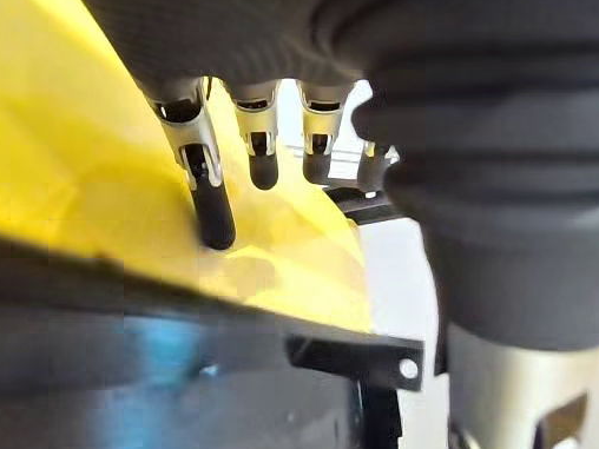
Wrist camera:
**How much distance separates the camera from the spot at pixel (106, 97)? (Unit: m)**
That's 0.140 m.

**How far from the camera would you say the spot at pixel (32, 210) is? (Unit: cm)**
I'd estimate 9.9 cm.

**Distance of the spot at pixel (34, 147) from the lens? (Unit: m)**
Estimated at 0.106 m.

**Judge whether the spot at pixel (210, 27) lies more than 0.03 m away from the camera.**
Yep

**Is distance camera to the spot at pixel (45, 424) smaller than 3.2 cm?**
Nope

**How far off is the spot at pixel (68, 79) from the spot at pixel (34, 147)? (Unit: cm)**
About 3.1 cm, straight-line.

